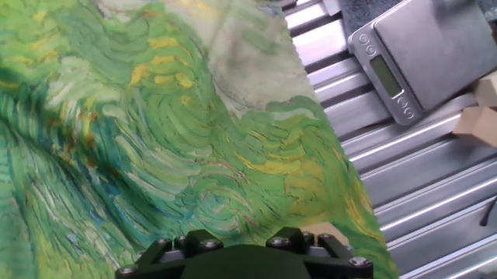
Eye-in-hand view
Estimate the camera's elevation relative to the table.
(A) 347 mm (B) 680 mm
(A) 347 mm
